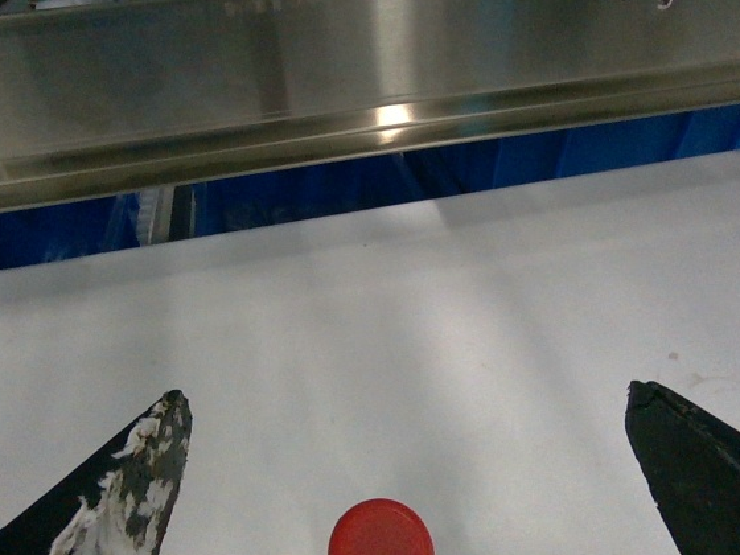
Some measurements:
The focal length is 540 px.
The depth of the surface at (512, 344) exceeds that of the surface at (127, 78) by 69 mm.
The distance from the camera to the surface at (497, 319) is 344 mm.
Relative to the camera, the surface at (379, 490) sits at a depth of 273 mm.
